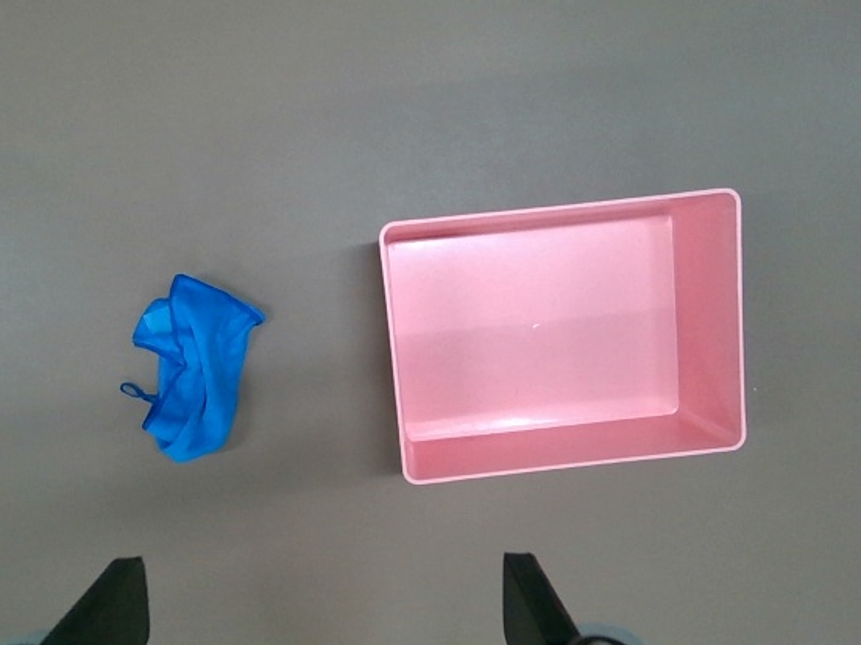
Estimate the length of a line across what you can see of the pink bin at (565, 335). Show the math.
Actual span ≈ 32.9 cm
Edge pixels: (393, 354), (740, 319)
Span in the image = √((740 - 393)² + (354 - 319)²) = 349 px
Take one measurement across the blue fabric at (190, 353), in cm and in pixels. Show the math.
Actual span ≈ 17.7 cm
Edge pixels: (161, 449), (211, 285)
Span in the image = √((211 - 161)² + (449 - 285)²) = 171 px
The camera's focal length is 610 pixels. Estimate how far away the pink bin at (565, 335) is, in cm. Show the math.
Depth = focal length · actual span / span in the image = 610 · 32.9 / 349 = 57.5 cm
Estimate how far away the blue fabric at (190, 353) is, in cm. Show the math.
Depth = focal length · actual span / span in the image = 610 · 17.7 / 171 = 63.1 cm
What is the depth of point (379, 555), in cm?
67.4
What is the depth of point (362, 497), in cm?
66.5
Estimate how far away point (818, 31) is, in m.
0.600
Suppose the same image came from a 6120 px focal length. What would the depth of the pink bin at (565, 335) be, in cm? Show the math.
Depth = focal length · actual span / span in the image = 6120 · 32.9 / 349 = 576.9 cm
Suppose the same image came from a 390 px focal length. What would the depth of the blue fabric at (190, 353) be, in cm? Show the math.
Depth = focal length · actual span / span in the image = 390 · 17.7 / 171 = 40.4 cm
